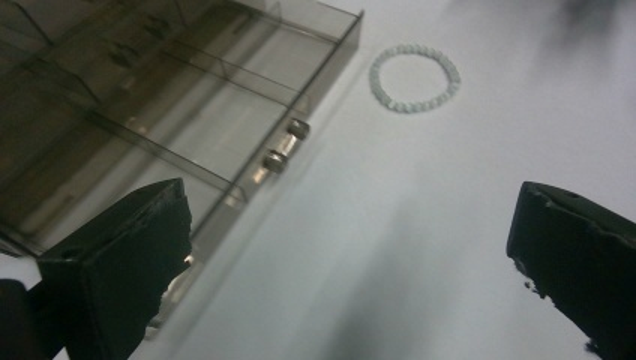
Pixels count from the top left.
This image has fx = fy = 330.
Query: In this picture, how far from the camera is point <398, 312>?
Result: 15.0 centimetres
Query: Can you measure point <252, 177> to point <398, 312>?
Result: 9.6 centimetres
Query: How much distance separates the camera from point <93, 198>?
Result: 17.8 centimetres
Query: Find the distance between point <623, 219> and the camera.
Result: 6.6 centimetres
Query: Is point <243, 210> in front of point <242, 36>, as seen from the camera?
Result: Yes
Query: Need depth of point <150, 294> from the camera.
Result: 7.0 centimetres
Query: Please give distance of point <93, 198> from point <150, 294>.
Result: 13.9 centimetres
